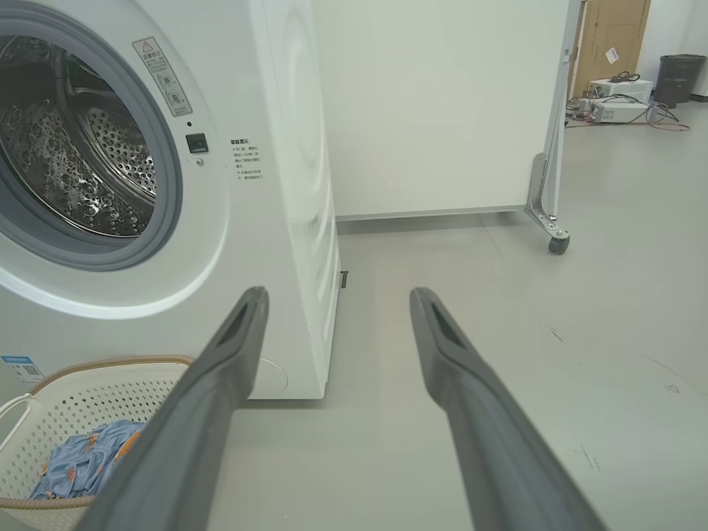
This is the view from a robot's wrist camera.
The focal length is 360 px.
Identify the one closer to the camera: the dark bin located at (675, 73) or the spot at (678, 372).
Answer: Pretty sure it's the spot at (678, 372).
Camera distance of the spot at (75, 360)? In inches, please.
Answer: The camera is 22.6 in from the spot at (75, 360).
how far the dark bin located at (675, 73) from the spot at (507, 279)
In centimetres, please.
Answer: 266.3 cm
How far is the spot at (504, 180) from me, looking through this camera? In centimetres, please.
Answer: I'd say 110.8 cm.
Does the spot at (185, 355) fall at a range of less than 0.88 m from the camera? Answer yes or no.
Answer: Yes
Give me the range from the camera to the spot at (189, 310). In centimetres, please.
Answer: 51.3 cm or so.
